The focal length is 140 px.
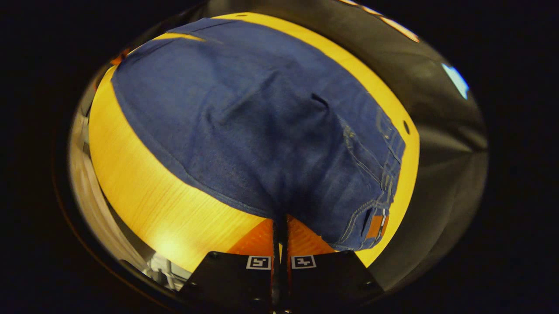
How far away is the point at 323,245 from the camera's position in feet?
0.257

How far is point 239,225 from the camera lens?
129 millimetres

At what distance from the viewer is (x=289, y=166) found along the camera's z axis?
152 millimetres

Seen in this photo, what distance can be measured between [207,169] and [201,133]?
4.3 cm

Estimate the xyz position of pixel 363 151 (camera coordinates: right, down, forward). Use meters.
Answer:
(0.124, -0.016, 0.182)

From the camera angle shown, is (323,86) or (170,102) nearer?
(170,102)

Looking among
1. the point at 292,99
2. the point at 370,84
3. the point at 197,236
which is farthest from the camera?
the point at 370,84

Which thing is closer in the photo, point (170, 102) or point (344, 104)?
point (170, 102)

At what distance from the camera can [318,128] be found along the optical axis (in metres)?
0.167

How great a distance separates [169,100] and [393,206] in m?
0.439

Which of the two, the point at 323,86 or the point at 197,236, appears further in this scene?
the point at 323,86

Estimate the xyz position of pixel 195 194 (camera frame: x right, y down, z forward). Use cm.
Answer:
(-8.7, 4.1, 12.2)

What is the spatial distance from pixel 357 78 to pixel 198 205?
39.8cm

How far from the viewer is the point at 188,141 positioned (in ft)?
0.406

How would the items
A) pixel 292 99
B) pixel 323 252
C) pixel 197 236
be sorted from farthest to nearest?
pixel 292 99, pixel 197 236, pixel 323 252

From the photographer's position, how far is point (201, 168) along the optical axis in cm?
12.5

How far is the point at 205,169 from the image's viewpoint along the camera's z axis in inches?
4.95

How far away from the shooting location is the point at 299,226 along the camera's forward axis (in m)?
0.115

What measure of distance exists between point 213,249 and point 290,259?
4.32 inches

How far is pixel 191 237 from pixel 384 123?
1.267 ft

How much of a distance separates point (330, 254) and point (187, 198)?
0.465 ft

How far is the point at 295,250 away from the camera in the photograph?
0.247 ft

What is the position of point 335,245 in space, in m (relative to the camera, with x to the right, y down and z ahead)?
(0.074, 0.129, 0.144)
